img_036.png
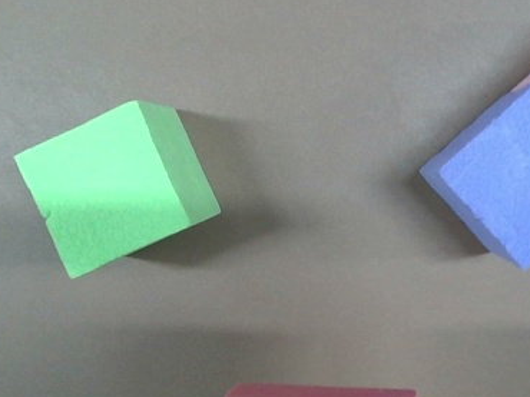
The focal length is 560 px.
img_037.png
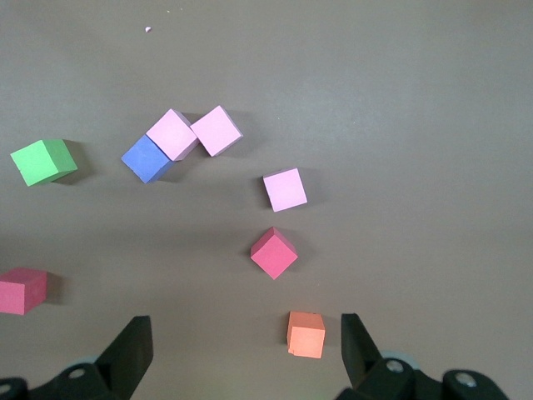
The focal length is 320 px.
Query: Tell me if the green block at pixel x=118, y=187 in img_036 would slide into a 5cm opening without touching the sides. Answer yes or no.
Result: no
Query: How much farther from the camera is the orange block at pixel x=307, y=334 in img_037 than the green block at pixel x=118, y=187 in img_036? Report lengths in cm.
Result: 35.8
